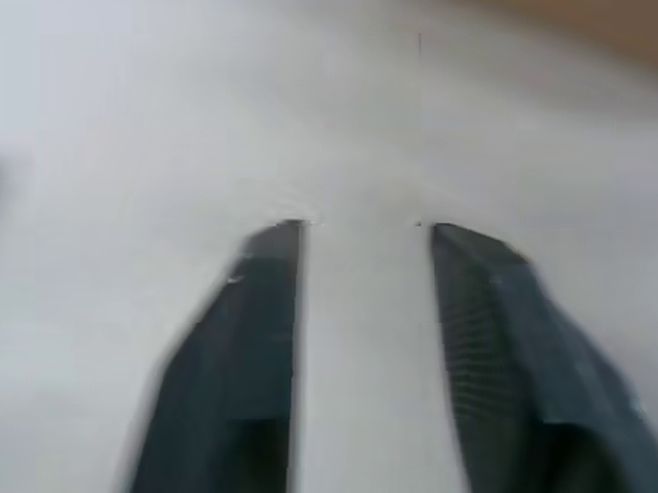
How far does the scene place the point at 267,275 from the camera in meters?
0.075

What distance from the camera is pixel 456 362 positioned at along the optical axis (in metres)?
0.080

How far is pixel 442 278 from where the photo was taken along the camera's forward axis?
0.295 feet

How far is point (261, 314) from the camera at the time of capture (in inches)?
2.75

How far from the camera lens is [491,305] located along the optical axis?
0.070m

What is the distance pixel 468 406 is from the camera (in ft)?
0.246

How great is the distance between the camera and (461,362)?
0.078 meters

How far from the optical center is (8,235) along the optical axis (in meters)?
0.146

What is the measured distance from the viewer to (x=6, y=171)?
0.157 m
